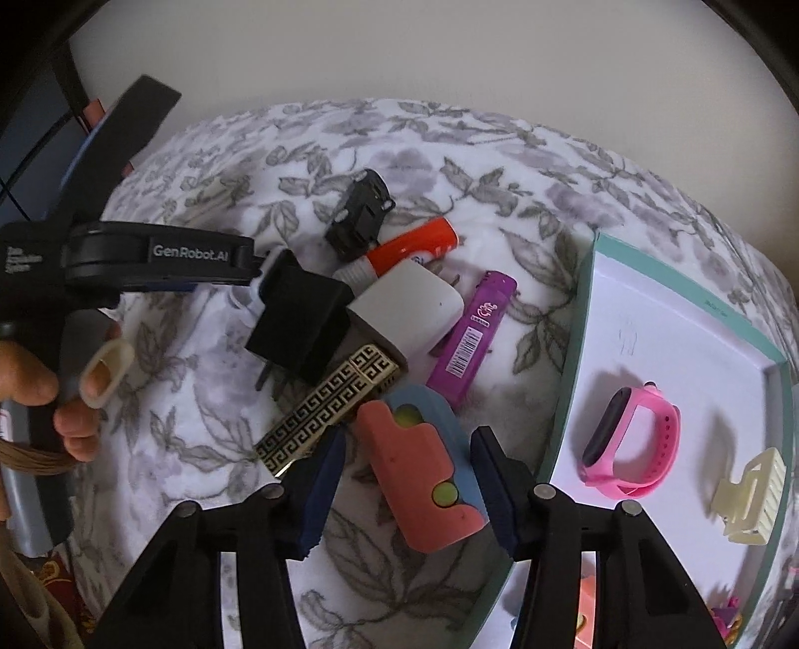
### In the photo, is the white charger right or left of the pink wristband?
left

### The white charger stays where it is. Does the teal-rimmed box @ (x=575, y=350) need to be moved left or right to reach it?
left

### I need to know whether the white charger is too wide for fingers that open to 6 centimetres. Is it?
no

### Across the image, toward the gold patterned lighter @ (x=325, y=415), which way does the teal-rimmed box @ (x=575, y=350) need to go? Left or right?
left

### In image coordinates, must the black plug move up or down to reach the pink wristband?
down

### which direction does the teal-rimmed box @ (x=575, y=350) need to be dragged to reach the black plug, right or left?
left

